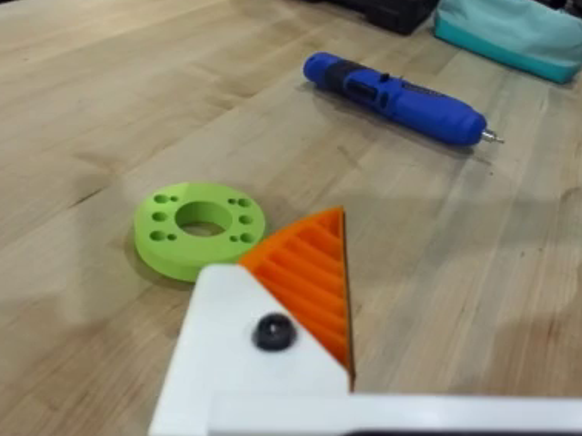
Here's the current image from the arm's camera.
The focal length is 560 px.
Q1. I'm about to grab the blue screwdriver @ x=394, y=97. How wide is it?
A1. Around 4.3 cm, I'd say.

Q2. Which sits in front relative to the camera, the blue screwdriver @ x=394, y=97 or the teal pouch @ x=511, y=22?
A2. The blue screwdriver is closer to the camera.

